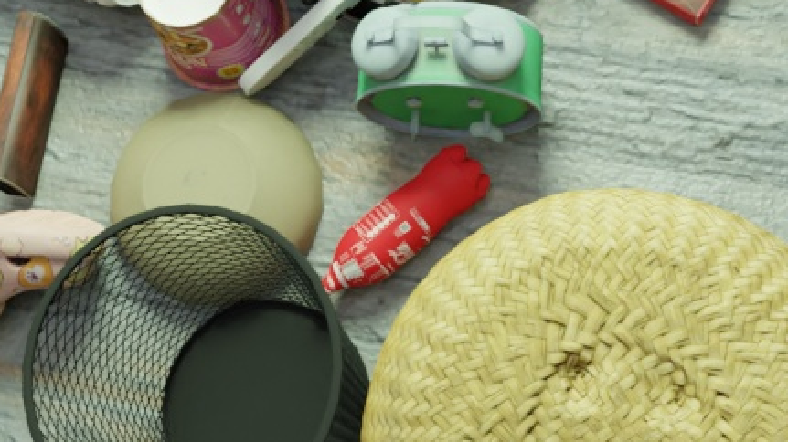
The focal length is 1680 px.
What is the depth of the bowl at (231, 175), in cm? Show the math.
Opposite edges: (112, 178), (322, 178)
Real size ≈ 14.5 cm
Apparent size = 322 − 112 = 210 px
Depth = focal length × real size / apparent size = 1680 × 14.5 / 210 = 116.0 cm
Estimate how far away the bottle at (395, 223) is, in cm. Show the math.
Opposite edges: (325, 290), (478, 161)
Real size ≈ 13.4 cm
Apparent size = √((478 − 325)² + (290 − 161)²) = 200 px
Depth = focal length × real size / apparent size = 1680 × 13.4 / 200 = 112.6 cm
